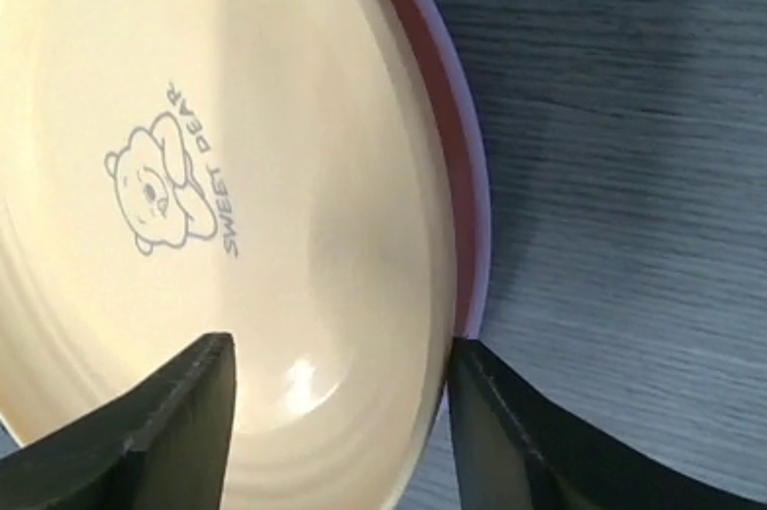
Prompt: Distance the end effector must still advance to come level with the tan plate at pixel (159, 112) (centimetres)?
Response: 6.9

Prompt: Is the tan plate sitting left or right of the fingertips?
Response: left

